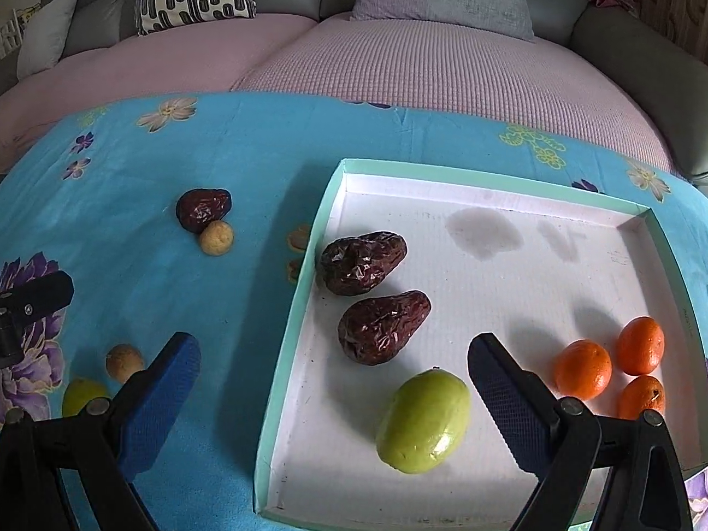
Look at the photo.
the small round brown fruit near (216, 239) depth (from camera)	219 millimetres
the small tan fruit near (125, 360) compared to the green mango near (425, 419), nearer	the green mango
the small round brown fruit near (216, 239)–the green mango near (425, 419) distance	171 millimetres
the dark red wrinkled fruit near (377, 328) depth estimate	151 millimetres
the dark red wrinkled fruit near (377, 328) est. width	31 millimetres
